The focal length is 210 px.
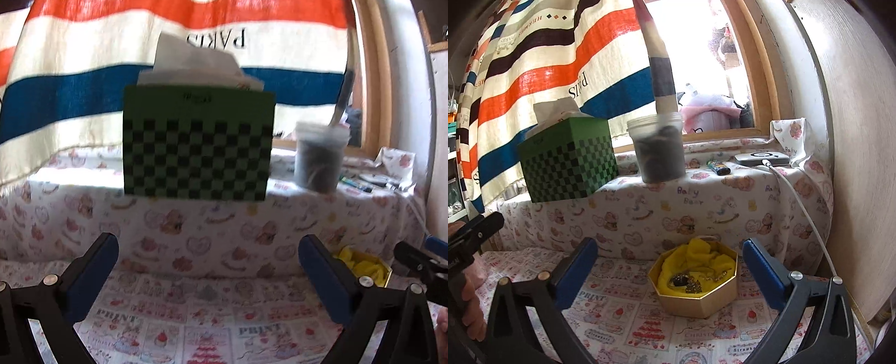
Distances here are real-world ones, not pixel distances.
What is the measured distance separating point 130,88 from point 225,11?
0.223m

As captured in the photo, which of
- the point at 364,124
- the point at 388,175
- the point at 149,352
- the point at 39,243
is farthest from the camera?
the point at 364,124

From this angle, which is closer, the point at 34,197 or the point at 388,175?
the point at 34,197

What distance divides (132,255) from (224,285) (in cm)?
14.4

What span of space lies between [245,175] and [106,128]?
18.4 centimetres

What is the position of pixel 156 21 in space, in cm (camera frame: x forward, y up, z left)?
(22.9, 22.9, 9.2)

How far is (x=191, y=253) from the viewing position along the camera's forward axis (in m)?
0.295

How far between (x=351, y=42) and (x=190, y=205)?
342mm

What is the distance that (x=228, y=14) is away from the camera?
0.893ft

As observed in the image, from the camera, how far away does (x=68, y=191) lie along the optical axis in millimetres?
252

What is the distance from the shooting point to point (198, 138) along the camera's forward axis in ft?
0.748

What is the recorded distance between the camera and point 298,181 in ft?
1.081

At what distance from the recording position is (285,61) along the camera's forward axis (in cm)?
28.1

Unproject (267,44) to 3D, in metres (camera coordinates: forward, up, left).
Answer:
(0.274, 0.208, -0.071)

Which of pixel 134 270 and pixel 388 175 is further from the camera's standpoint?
pixel 388 175

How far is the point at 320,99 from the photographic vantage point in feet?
1.004

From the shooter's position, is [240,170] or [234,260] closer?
[240,170]

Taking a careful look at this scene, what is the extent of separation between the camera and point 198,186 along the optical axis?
246 millimetres

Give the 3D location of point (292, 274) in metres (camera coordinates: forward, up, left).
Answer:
(0.323, -0.154, -0.117)

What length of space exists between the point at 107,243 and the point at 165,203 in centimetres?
18.0

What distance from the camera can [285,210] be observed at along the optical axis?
29.0 centimetres

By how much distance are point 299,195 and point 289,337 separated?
19.1cm

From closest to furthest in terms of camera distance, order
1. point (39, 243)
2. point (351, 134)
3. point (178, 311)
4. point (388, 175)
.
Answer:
point (178, 311), point (39, 243), point (388, 175), point (351, 134)
